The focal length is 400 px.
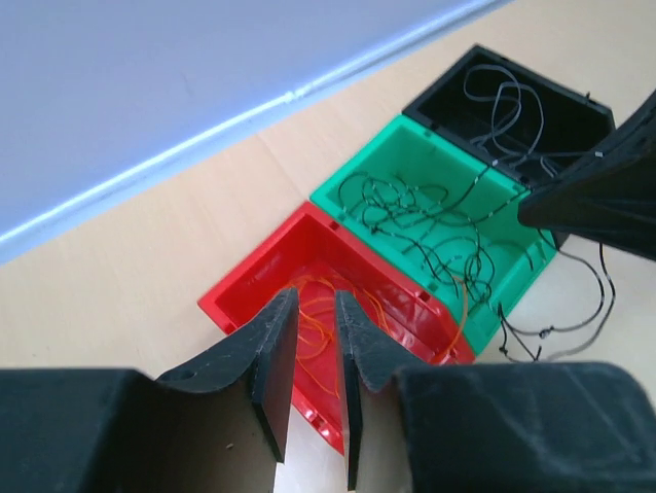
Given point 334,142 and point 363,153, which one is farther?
point 334,142

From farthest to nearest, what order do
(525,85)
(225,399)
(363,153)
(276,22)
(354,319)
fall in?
(276,22)
(525,85)
(363,153)
(354,319)
(225,399)

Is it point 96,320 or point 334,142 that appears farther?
point 334,142

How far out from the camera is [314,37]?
46.3 cm

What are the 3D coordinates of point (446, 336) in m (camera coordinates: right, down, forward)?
(0.086, 0.065, 0.289)

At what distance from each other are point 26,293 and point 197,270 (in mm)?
175

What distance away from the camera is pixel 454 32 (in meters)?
0.52

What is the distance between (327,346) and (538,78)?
0.31 m

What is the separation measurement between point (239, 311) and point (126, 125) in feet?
0.78

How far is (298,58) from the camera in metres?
0.47

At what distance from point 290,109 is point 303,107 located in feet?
0.05

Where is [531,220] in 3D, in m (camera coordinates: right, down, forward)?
(0.121, -0.015, 0.237)

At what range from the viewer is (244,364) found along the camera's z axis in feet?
0.27

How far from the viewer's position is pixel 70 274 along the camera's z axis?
404mm

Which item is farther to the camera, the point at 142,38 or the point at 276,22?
the point at 276,22

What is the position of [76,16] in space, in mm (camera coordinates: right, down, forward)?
(-202, -184, 324)

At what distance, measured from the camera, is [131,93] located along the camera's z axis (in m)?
0.40

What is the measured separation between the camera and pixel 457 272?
0.37 metres

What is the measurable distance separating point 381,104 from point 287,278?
24.2 cm

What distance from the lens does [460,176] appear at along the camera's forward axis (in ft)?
1.14

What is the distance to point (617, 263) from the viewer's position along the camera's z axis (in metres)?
0.36

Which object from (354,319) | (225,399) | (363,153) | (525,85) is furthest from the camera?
(525,85)

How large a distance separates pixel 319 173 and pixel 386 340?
356 millimetres
